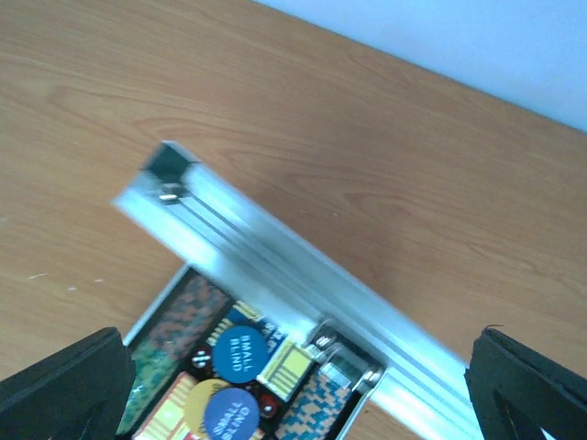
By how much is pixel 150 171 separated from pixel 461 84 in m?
0.440

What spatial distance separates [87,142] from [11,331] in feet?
0.632

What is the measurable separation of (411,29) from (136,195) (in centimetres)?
38.9

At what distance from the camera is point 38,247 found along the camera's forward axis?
34.2cm

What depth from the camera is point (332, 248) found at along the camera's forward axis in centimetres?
38.3

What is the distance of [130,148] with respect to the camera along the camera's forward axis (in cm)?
37.4

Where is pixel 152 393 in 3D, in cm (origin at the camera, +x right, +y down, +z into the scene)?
(-12.0, 14.8, 30.2)

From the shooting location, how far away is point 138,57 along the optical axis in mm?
396

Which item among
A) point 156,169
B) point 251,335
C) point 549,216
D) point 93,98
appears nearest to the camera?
point 156,169

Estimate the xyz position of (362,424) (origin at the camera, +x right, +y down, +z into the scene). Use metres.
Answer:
(0.068, 0.203, 0.352)

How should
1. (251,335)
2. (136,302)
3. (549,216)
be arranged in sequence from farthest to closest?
(549,216), (136,302), (251,335)

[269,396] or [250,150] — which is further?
[250,150]

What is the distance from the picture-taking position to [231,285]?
0.131m

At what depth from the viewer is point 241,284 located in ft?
0.428

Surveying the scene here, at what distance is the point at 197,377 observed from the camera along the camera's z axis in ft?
1.056

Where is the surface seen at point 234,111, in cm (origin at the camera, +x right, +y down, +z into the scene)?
(-6.6, -12.0, 39.9)

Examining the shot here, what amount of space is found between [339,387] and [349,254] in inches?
5.21

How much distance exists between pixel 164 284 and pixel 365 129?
0.277 meters

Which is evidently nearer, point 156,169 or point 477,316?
point 156,169

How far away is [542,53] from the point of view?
1.231 feet

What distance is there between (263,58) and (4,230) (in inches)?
12.71

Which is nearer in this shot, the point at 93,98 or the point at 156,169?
the point at 156,169

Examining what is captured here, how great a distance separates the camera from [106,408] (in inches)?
3.32
